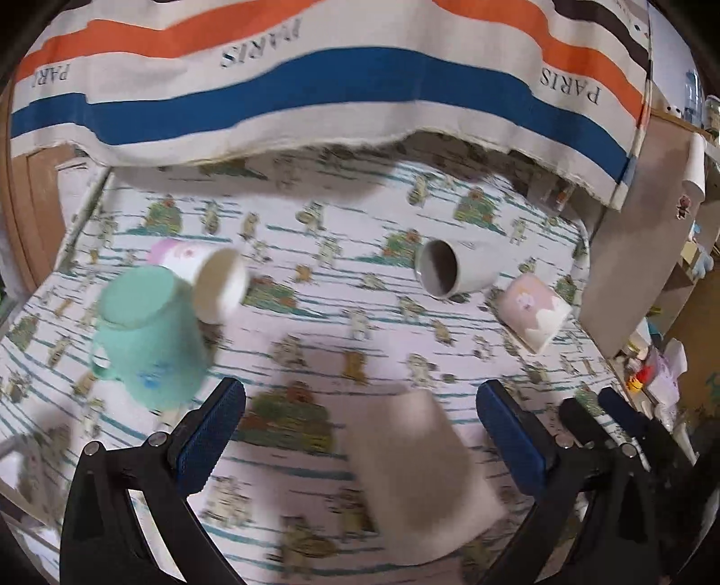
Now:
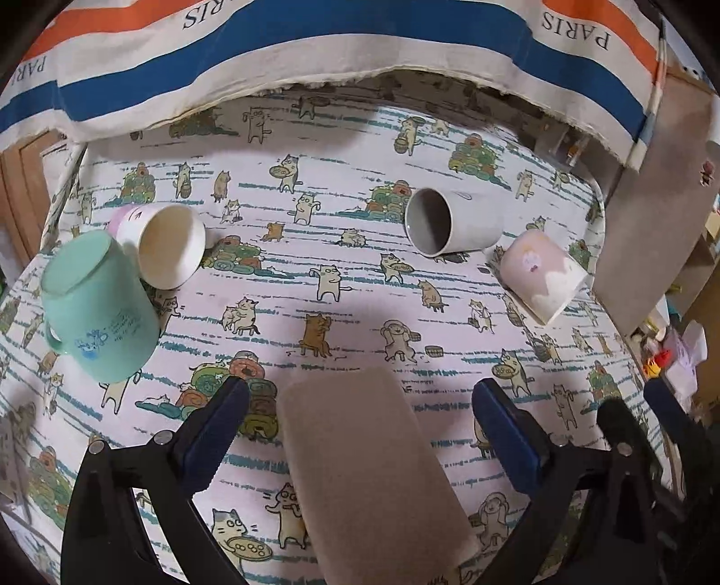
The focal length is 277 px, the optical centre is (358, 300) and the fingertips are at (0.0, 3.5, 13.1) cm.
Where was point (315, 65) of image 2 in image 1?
[354, 128]
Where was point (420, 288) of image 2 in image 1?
[433, 326]
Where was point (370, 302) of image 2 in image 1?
[394, 339]
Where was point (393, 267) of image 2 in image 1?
[408, 309]
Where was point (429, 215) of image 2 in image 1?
[438, 263]
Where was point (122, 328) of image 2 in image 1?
[185, 360]
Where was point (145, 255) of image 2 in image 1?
[197, 292]
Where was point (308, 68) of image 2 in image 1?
[348, 131]
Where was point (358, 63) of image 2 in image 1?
[389, 129]
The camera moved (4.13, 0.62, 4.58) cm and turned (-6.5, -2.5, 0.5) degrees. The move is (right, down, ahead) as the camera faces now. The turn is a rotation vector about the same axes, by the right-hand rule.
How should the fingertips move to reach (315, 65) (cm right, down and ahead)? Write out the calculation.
Same point in image 1: (354, 128)
Lens distortion: too large to triangulate
Depth: about 17.3 cm
Right of the camera: about -3.8 cm
Down from the camera: about -20.5 cm
From the fingertips = (right, down, depth) - fingertips = (-3.8, -20.5, 17.3) - (0.0, 3.5, 13.1) = (-3.8, -24.0, 4.2) cm
Between the fingers? no
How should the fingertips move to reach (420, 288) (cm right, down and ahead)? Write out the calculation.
Same point in image 1: (433, 326)
Lens distortion: small
Corrected for the turn = (433, 326) rotated by (6.5, 2.5, -0.5) degrees = (446, 294)
Disparity in x = 446 - 420 = 26 px
Pixels from centre = 446 - 358 = 88 px
Depth = (focal length * move right - pixels from centre * move ahead) / disparity = (277 * 4.13 - 88 * 4.58) / 26 = (1144.01 - 403.04) / 26 = 740.97 / 26 = 28.5 cm
Right of the camera: about 6.5 cm
Down from the camera: about -1.2 cm
From the fingertips = (right, down, depth) - fingertips = (6.5, -1.2, 28.5) - (0.0, 3.5, 13.1) = (6.5, -4.7, 15.4) cm
Between the fingers? no
